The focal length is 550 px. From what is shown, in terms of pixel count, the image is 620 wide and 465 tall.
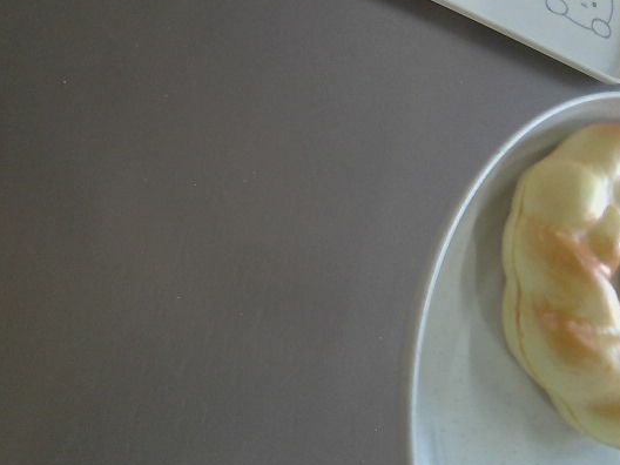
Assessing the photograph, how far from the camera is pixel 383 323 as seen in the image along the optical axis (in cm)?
32.6

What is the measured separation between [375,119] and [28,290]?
20.8 centimetres

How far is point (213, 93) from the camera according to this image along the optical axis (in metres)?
0.29

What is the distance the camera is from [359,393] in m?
0.32

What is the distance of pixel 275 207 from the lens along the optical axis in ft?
1.00

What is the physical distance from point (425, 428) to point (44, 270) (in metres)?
0.20

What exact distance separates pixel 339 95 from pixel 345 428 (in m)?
0.19

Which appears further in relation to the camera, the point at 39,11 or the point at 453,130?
the point at 453,130

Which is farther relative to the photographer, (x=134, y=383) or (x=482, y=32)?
(x=482, y=32)

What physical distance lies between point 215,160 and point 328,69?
0.09 m

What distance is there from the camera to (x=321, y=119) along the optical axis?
0.31m

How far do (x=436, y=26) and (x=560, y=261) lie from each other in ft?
0.70

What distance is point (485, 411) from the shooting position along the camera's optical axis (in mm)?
182

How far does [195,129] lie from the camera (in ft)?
0.95

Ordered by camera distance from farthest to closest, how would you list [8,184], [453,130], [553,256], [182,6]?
[453,130]
[182,6]
[8,184]
[553,256]

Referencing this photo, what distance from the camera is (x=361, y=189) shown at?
1.056 feet

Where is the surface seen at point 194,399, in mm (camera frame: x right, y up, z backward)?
(-61, -88, -289)

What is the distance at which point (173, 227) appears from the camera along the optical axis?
28.7 cm

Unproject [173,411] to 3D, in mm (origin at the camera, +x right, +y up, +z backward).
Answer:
(-71, -92, -286)

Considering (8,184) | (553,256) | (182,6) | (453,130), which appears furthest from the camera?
(453,130)

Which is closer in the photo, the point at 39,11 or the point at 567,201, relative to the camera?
the point at 567,201

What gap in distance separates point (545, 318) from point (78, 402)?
0.22 meters

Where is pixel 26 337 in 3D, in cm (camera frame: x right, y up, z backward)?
(-13.6, -5.0, -26.4)
